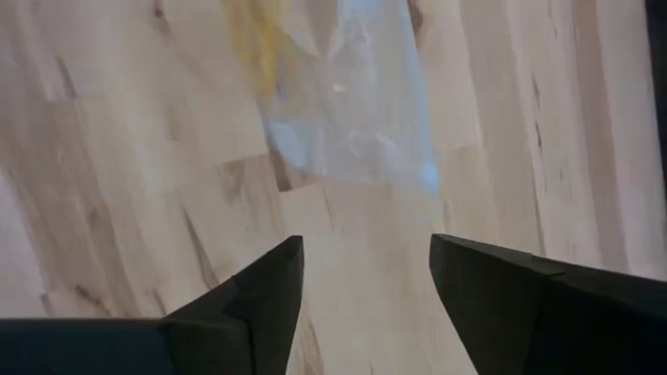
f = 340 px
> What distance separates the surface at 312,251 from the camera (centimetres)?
about 26.6 cm
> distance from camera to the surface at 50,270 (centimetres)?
about 23.2 cm
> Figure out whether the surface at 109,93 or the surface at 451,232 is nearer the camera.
the surface at 109,93
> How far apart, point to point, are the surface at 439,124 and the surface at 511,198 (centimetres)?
about 9.4 cm
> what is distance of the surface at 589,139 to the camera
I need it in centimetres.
about 30.6 cm
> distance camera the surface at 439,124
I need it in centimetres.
about 27.7 cm
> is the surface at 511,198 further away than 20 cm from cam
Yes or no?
yes
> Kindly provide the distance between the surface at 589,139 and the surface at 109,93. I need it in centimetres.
about 39.6 cm
